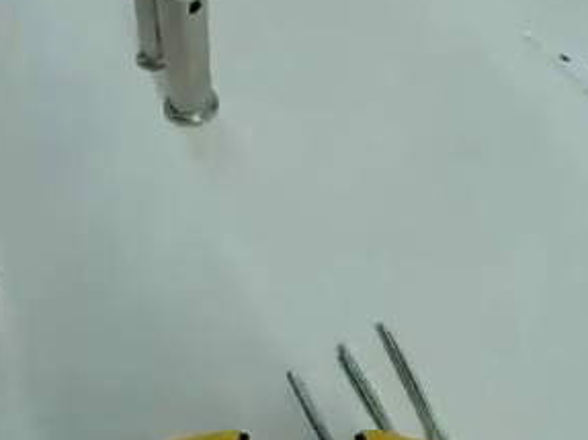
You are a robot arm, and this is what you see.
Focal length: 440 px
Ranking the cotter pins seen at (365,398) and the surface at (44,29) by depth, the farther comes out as the surface at (44,29).
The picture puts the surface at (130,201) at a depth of 16.4 centimeters.
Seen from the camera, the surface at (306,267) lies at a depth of 15.6 centimeters.
